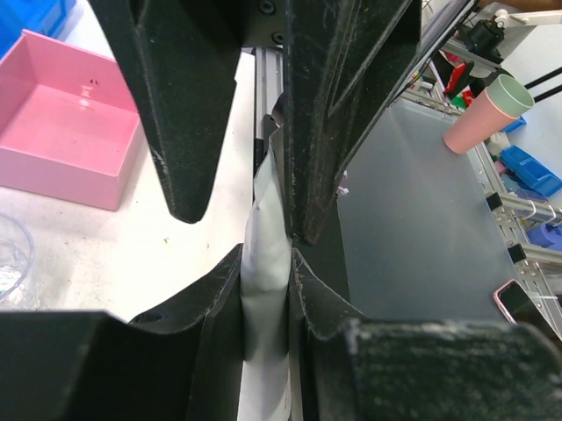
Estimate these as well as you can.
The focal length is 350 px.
Operator: Distance of pixel column 549, row 139 relative to the toothpaste at pixel column 266, row 298? (Unit: centimeters) Just the number.
Robot: 267.4
Operator: What depth does the camera see pixel column 463, row 388 at? (Unit: centimeters) Just the number.
Robot: 3.0
Operator: So how far is pixel column 47, row 245 from pixel column 155, row 157? (Unit: centimeters) Just the number.
Robot: 32.1
Operator: Camera distance of the toothpaste at pixel column 266, row 298? (Unit: centimeters) Just the number.
Robot: 10.3
Operator: What distance is there between pixel column 444, row 139 and pixel column 451, row 224? (Unit: centimeters) Just the number.
Robot: 24.4
Operator: depth of pixel column 444, row 139
(Unit: centimeters) Just the number.
Robot: 77.5
Operator: Which one is less deep in the scene, pixel column 549, row 139 or pixel column 47, row 245?
Robot: pixel column 47, row 245
Operator: Distance of pixel column 299, row 196 from the lens? (Unit: centimeters) Just the number.
Robot: 9.5
